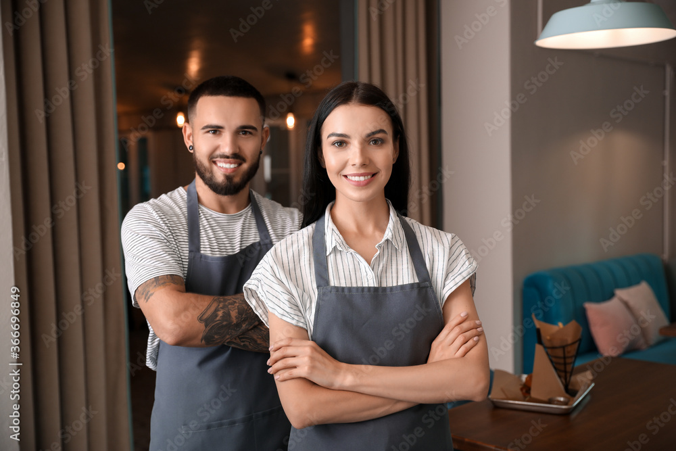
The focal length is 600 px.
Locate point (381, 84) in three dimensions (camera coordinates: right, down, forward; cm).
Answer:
(25, -81, 347)

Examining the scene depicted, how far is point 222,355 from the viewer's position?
163 centimetres

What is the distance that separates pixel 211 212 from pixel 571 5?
329cm

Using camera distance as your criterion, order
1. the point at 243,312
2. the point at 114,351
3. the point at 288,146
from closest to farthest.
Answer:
the point at 243,312 < the point at 114,351 < the point at 288,146

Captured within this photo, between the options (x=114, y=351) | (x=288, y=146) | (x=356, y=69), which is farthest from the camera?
(x=288, y=146)

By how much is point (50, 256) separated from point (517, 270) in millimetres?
2610

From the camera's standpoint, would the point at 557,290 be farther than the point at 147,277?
Yes

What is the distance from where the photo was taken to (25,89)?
216cm

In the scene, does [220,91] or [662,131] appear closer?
[220,91]

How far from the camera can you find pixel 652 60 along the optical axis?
4.83m

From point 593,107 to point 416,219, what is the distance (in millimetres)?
1661

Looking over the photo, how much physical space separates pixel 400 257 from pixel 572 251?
310cm

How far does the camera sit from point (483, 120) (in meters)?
3.67

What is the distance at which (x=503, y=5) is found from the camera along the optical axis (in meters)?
3.54

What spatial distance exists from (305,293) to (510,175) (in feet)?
8.29

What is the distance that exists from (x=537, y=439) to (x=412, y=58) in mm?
2486

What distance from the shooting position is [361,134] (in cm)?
135

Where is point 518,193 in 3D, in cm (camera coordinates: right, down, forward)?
(109, -19, 364)

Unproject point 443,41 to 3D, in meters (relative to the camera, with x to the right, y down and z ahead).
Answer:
(0.67, -1.17, 3.82)

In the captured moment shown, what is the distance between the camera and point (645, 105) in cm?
482

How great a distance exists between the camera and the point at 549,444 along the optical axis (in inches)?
63.6

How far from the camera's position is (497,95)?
11.8ft
